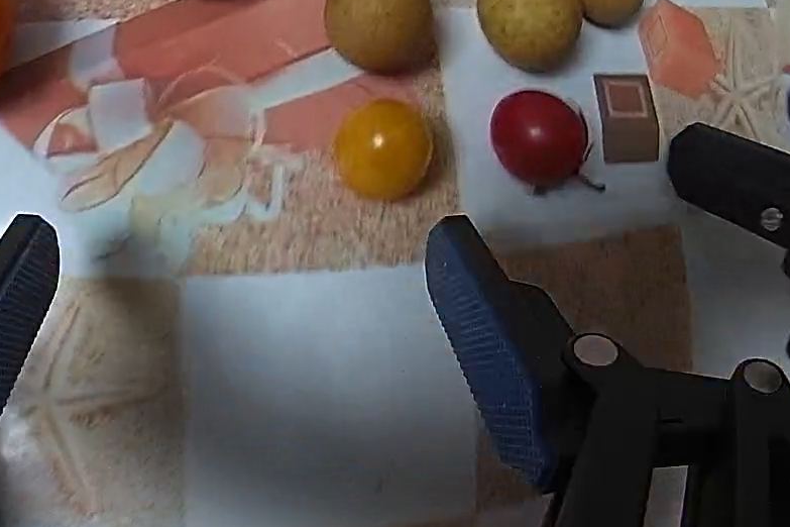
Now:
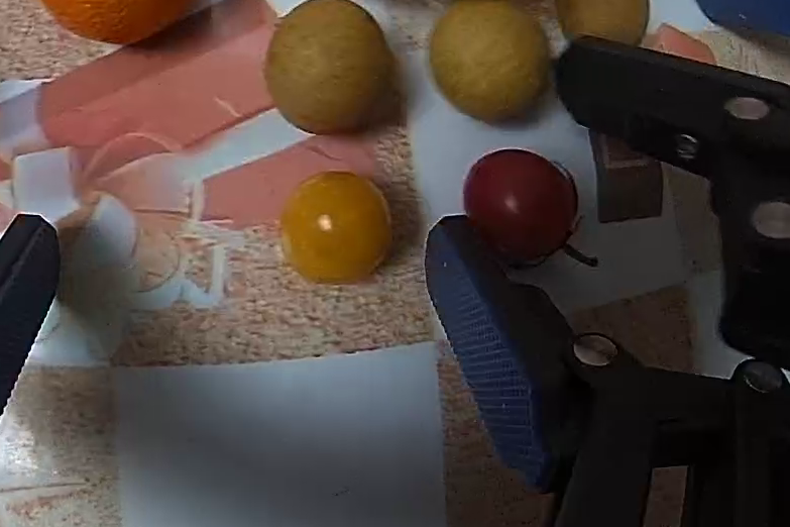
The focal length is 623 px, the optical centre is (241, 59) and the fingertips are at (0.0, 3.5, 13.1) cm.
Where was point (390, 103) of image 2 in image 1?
[427, 50]
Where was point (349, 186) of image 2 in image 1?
[398, 110]
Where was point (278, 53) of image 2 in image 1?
out of view
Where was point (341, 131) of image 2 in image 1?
[386, 72]
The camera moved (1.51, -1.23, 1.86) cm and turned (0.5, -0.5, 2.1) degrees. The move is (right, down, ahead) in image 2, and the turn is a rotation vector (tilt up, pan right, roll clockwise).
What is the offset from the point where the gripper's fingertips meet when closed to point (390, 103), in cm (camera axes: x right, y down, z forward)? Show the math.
Match in image 1: (427, 50)
Lens distortion: small
Without the rotation = (427, 50) rotated by (-0.5, 0.5, -2.1) degrees = (433, 48)
Shift in y = 48 − 103 = -55 px
Pixels from centre = 48 − 59 = -11 px
Depth = (focal length × move down − pixels from centre × move ahead) / shift = (623 × (-1.23) − (-11) × 1.86) / (-55) = (-766.29 − (-20.46)) / (-55) = -745.83 / (-55) = 13.6 cm
Right of the camera = (x − centre x) × depth / focal length = (390 − 241) × 13.6 / 623 = 3.3 cm
Down from the camera = (y − centre y) × depth / focal length = (103 − 59) × 13.6 / 623 = 1.0 cm
Offset = (right, down, depth) − fingertips = (3.3, 1.0, 13.6) − (0.0, 3.5, 13.1) = (3.3, -2.5, 0.5) cm
Between the fingers? no
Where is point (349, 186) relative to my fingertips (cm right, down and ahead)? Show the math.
Match in image 1: (398, 110)
Lens distortion: small
Without the rotation = (398, 110) rotated by (-0.5, 0.5, -2.1) degrees = (406, 110)
Shift in y = 110 − 186 = -76 px
Pixels from centre = 110 − 59 = 51 px
Depth = (focal length × move down − pixels from centre × move ahead) / shift = (623 × (-1.23) − 51 × 1.86) / (-76) = (-766.29 − 94.86) / (-76) = -861.15 / (-76) = 11.3 cm
Right of the camera = (x − centre x) × depth / focal length = (349 − 241) × 11.3 / 623 = 2.0 cm
Down from the camera = (y − centre y) × depth / focal length = (186 − 59) × 11.3 / 623 = 2.3 cm
Offset = (right, down, depth) − fingertips = (2.0, 2.3, 11.3) − (0.0, 3.5, 13.1) = (2.0, -1.2, -1.8) cm
Between the fingers? maybe
